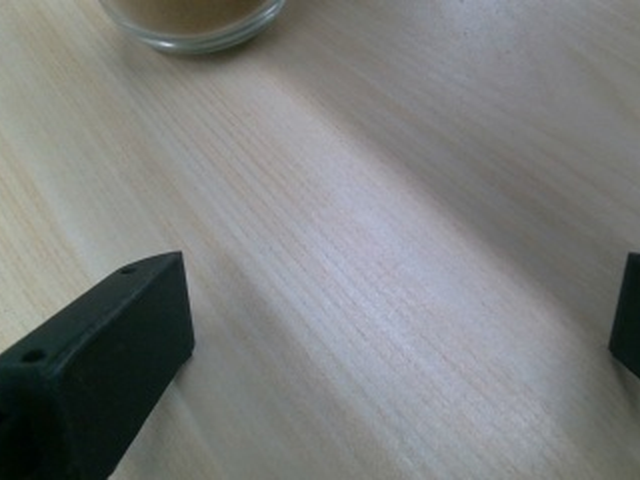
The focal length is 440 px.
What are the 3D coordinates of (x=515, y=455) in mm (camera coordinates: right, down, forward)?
(53, 59, 113)

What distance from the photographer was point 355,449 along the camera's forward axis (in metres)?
0.12

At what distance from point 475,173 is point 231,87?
0.10 metres

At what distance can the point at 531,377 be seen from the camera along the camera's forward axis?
120 mm

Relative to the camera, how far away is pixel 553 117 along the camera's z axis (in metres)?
0.15

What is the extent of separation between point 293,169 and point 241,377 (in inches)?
2.85

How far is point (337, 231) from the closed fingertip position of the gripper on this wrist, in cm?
3.9

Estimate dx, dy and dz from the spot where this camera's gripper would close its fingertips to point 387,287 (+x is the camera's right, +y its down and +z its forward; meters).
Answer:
(0.002, 0.008, 0.025)

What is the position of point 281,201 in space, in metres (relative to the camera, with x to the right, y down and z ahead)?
(-0.013, -0.014, 0.153)

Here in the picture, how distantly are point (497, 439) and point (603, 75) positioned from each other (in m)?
0.14

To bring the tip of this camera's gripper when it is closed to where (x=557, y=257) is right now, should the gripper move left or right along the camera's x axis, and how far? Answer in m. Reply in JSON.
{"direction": "right", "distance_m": 0.056}

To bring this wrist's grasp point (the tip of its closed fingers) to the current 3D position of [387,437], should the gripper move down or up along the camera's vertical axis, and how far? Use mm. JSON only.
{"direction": "down", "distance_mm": 48}

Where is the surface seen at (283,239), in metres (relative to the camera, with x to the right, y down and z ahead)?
(-0.012, 0.000, 0.147)

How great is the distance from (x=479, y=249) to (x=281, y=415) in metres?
0.08

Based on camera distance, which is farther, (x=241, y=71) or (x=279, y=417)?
(x=241, y=71)

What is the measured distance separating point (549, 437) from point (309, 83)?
0.15 meters

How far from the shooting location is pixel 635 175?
5.52 inches

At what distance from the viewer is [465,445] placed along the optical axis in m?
0.12

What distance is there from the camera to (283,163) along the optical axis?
0.521ft

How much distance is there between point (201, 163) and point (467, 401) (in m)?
0.12

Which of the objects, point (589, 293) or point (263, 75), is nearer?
point (589, 293)

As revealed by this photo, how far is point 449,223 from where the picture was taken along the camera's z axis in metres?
0.14

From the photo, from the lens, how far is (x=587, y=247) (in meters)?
0.13

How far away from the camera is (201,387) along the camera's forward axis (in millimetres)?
127
